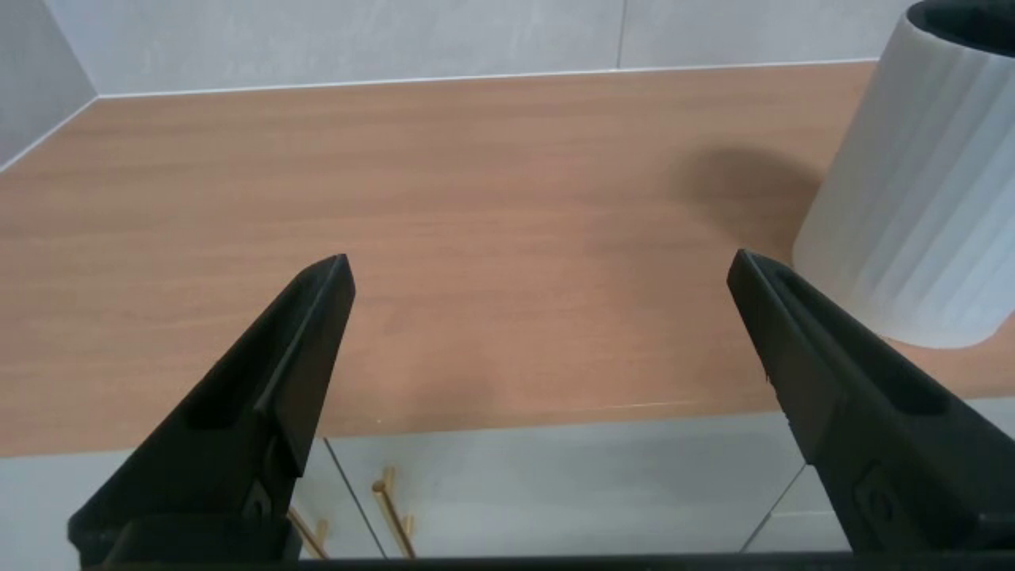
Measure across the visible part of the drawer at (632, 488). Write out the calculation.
True size ≈ 38.9 cm
Opposite edges: (362, 504), (791, 480)
Size in the image = √((791 − 362)² + (504 − 480)²) = 430 px
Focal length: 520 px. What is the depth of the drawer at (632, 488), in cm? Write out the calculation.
Depth = focal length × true size / size in the image = 520 × 38.9 / 430 = 47.0 cm
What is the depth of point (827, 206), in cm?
40.4
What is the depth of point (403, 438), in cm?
34.4
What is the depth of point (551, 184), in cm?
55.2
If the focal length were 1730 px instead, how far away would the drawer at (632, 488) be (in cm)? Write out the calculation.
Depth = focal length × true size / size in the image = 1730 × 38.9 / 430 = 156.5 cm
